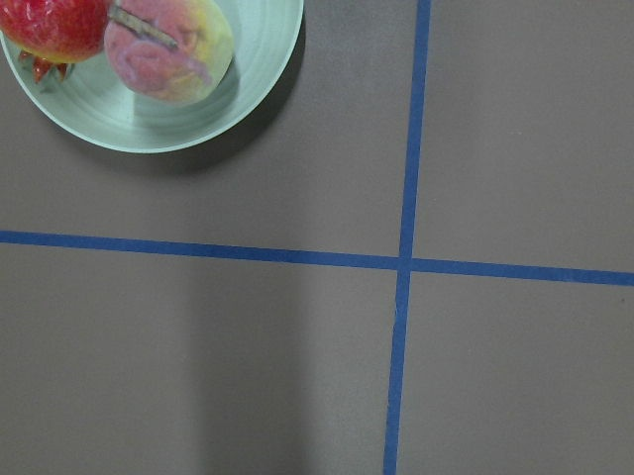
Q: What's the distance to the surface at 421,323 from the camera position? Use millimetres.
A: 355 millimeters
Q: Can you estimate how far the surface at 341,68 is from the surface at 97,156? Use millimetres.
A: 205 millimeters
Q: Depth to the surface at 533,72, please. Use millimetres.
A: 343 millimeters
